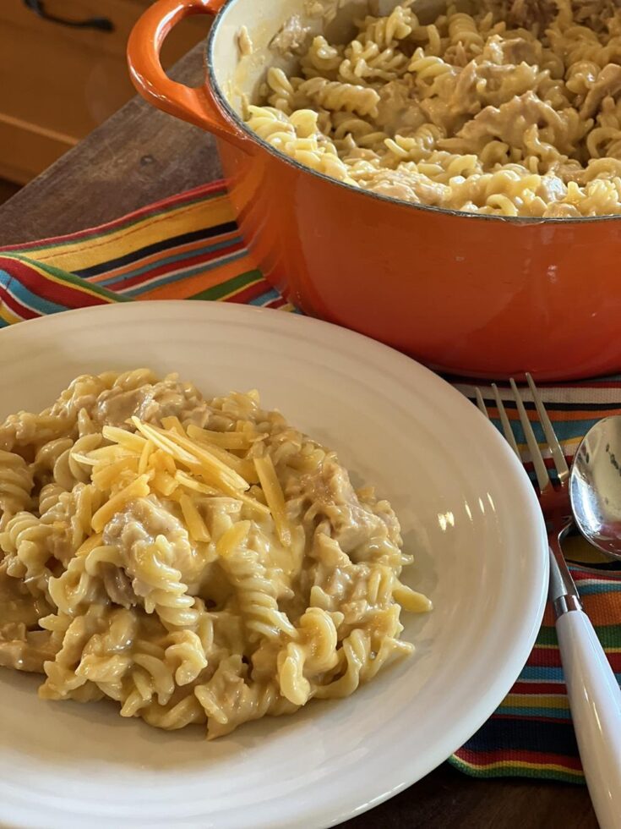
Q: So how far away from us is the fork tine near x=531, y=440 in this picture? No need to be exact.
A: 51 cm
